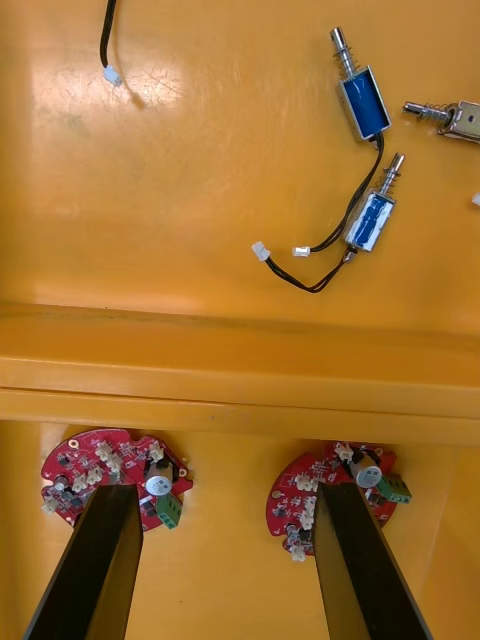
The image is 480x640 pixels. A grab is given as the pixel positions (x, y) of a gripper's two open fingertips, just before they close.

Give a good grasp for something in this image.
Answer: [[322, 116], [391, 80]]

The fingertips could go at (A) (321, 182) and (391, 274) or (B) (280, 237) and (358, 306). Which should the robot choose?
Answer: A

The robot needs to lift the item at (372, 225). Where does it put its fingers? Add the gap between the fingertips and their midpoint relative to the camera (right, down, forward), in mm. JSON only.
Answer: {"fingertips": [[335, 193], [388, 253]], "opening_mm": 45, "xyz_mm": [72, -47, 212]}

